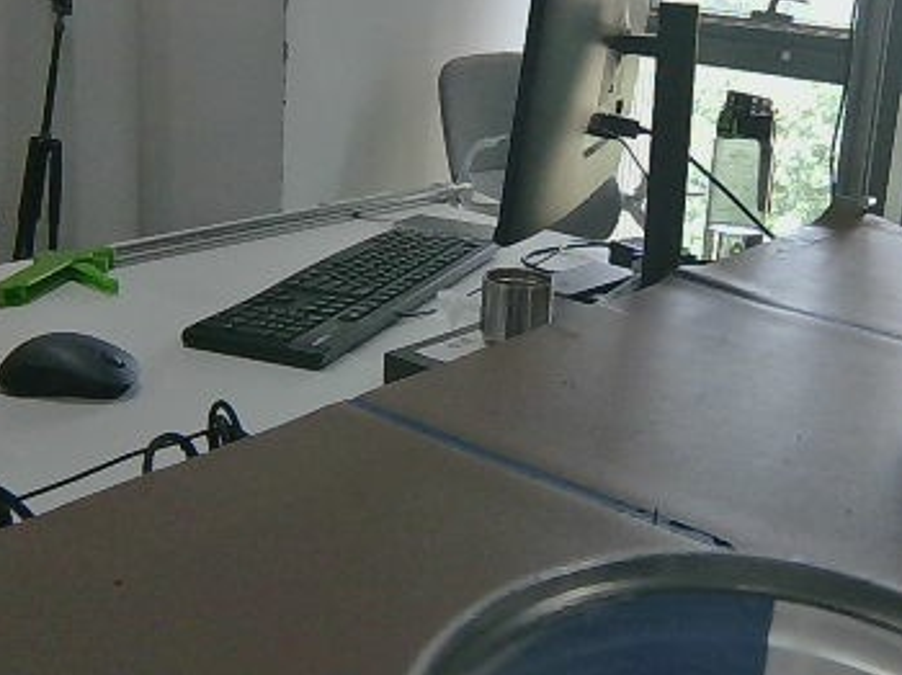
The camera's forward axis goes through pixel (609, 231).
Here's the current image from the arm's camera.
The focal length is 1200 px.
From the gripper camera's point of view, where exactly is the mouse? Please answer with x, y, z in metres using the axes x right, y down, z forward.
(-0.439, 0.107, 0.960)
